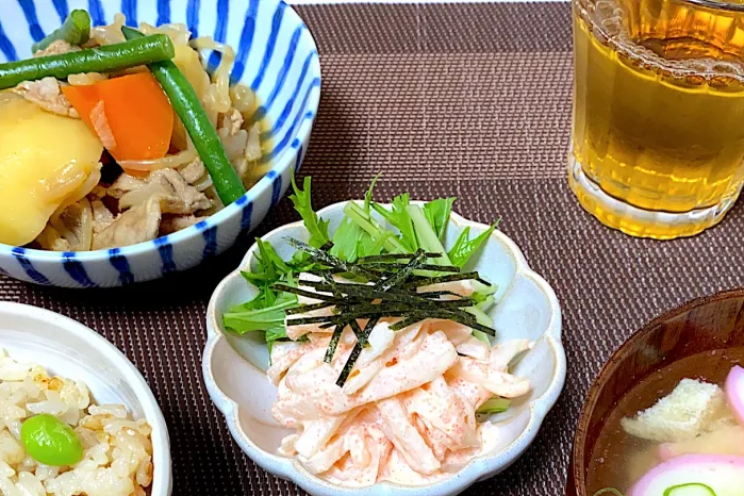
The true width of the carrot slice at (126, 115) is twenty-eight millimetres.
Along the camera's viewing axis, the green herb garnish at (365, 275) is four hundred eight millimetres out.
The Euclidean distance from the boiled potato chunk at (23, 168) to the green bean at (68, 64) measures forty-four millimetres.
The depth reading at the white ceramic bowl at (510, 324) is four hundred eighteen millimetres.
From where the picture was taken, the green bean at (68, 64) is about four hundred thirty millimetres away.
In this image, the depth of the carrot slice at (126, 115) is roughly four hundred twenty-five millimetres.
